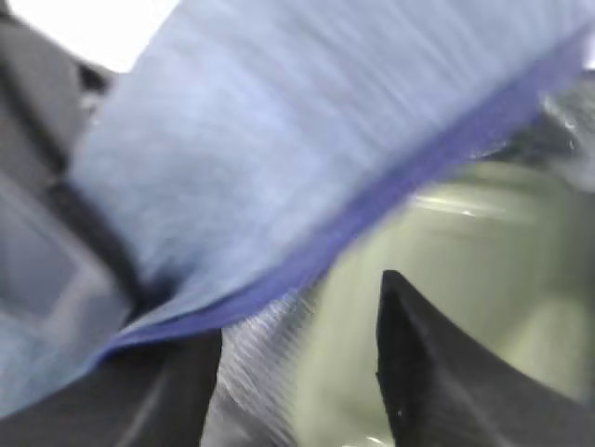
| distance between the spot at 141,426 and the pale green lunch box lid seen at 456,260 | 0.22 m. |
| distance between the spot at 230,395 and the spot at 288,386 | 0.05 m. |
| distance between the spot at 349,265 and the spot at 445,370 | 0.22 m. |
| distance between the spot at 251,358 and the spot at 524,148 | 0.21 m. |
| the spot at 445,370 depth (from camera) | 0.07 m. |
| the pale green lunch box lid seen at 456,260 camera distance | 0.26 m. |
| distance from camera to the spot at 288,386 | 0.29 m. |
